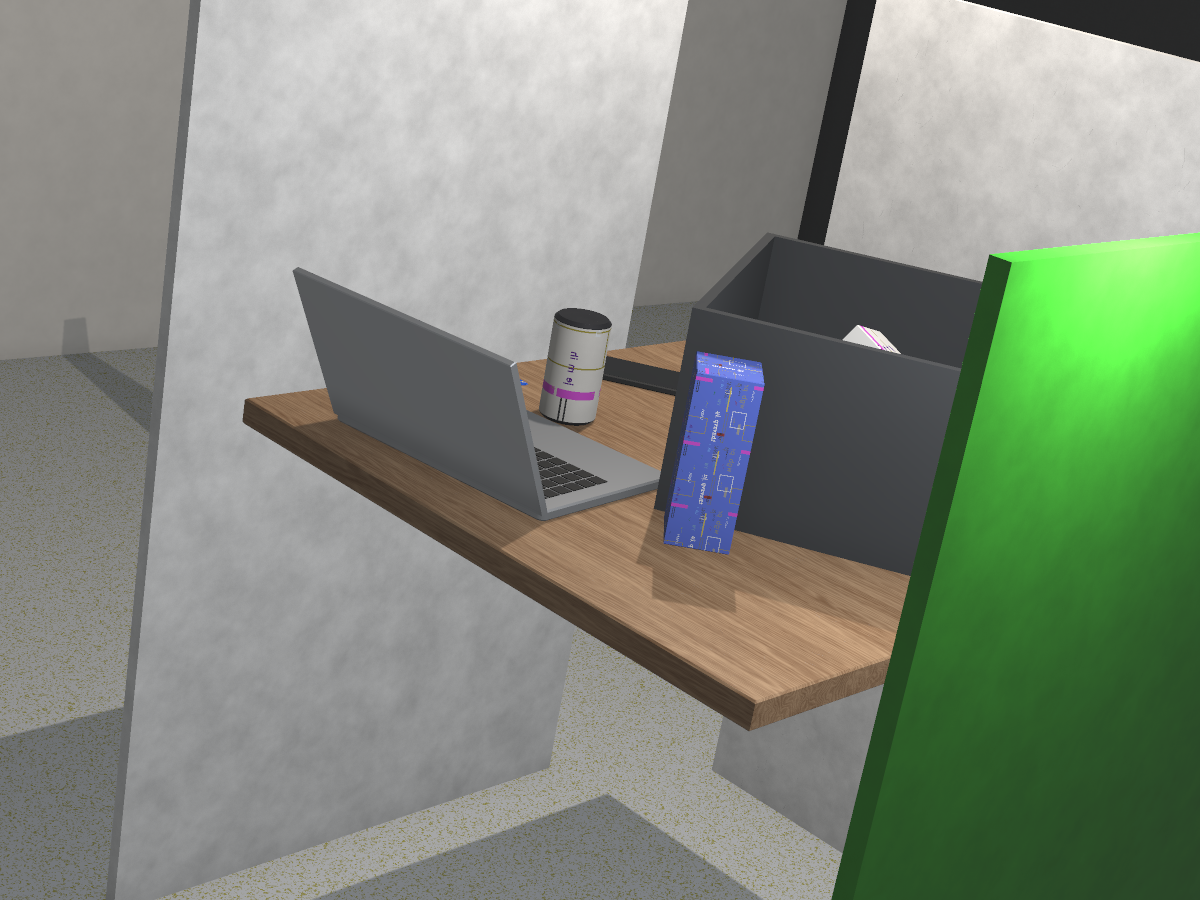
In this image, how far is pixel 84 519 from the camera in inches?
139.26

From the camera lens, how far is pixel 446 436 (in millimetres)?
1956

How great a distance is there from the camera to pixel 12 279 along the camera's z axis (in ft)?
13.722

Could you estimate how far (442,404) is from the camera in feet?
6.312

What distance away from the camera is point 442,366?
6.172 feet

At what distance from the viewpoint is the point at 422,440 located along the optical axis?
6.544 feet

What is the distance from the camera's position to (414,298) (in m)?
2.427

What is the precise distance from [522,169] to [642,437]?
0.460 metres

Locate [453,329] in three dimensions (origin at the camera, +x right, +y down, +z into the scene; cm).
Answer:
(-18.9, -15.5, 249.5)

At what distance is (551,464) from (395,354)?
0.721 feet

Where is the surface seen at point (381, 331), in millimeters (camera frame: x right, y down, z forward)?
(-217, -118, 1922)

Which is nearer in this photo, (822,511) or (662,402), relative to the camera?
(822,511)

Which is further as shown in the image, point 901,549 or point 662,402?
point 662,402

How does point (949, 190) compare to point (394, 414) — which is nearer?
point (394, 414)

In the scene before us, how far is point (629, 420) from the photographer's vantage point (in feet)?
7.407

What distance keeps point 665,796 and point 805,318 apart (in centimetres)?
95.4

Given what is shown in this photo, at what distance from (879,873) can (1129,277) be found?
52.2 centimetres
